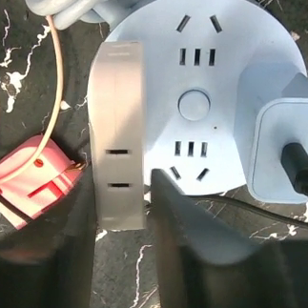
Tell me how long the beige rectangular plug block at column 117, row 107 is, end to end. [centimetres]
I'd put the beige rectangular plug block at column 117, row 107 at 6.7cm.

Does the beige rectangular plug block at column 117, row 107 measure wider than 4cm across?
no

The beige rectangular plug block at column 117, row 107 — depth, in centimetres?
The depth is 11.4cm.

